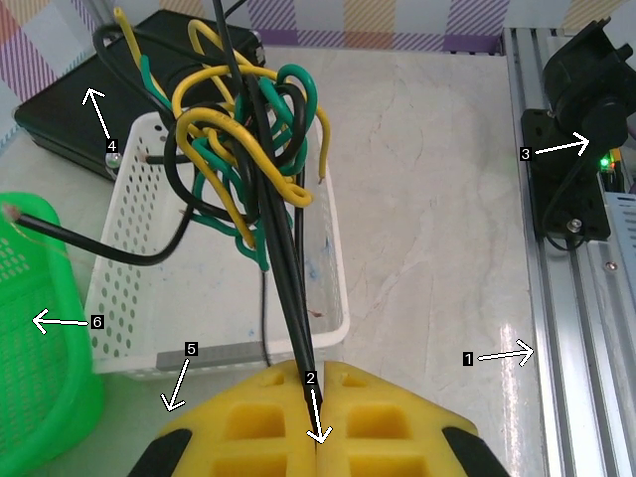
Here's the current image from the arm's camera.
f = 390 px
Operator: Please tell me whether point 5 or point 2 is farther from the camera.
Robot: Point 5.
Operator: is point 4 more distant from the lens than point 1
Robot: Yes.
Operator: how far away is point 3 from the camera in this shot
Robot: 36.2 centimeters.
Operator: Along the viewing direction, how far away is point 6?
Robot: 40.0 centimeters.
